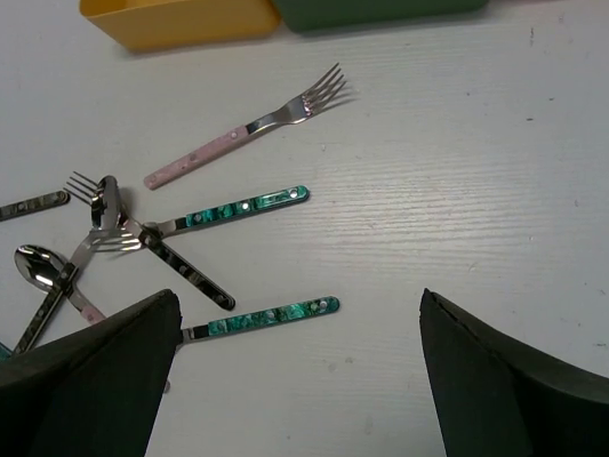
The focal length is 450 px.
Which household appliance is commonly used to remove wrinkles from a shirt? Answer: A clothes iron
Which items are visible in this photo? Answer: The photo shows forks, spoons and other utensils with coloured handles, a yellow bin, a green bin and two dark gripper fingers on a pale surface.
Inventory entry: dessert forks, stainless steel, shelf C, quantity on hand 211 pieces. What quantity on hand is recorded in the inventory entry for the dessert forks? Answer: 211 pieces
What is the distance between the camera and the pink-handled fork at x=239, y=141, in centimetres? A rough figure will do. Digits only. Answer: 41
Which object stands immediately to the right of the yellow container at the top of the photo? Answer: The green container
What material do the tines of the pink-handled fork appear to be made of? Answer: Shiny metal
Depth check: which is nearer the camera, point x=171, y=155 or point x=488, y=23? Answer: point x=488, y=23
